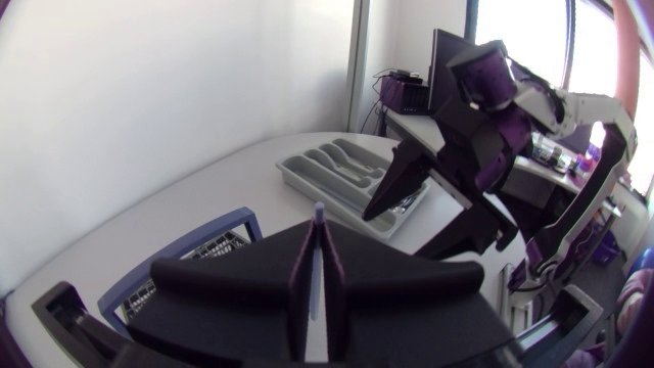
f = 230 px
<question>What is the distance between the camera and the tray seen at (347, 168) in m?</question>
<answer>From where the picture was taken, the tray seen at (347, 168) is about 0.727 m away.</answer>
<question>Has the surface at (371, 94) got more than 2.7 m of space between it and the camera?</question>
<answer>no</answer>
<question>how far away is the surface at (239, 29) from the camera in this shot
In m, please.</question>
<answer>In this image, the depth of the surface at (239, 29) is roughly 0.631 m.</answer>
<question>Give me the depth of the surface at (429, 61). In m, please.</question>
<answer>Measured from the camera, the surface at (429, 61) is 1.805 m away.</answer>
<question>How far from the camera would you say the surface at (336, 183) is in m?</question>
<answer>The surface at (336, 183) appears at a camera distance of 0.610 m.</answer>
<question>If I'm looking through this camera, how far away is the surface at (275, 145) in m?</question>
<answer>Looking through the camera, the surface at (275, 145) is about 0.858 m away.</answer>
